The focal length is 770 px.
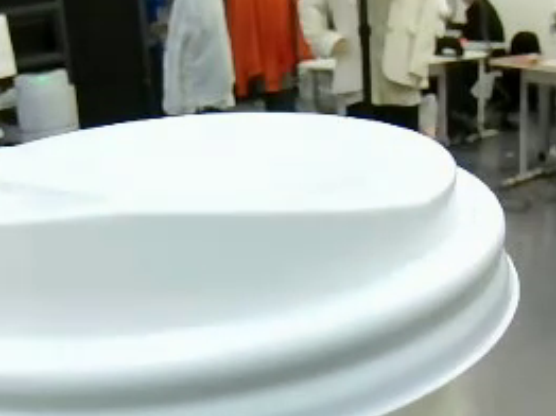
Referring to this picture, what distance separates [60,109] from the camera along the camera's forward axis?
4636 mm

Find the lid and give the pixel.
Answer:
(155, 264)

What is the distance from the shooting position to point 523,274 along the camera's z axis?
139.90 inches

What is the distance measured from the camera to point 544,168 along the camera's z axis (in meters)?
5.257

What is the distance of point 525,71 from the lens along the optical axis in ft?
14.863

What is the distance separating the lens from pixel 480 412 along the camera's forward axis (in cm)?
246.6

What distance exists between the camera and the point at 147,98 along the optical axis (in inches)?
280.98

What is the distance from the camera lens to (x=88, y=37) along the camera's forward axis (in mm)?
6692

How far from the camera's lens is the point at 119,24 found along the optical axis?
686.5 cm
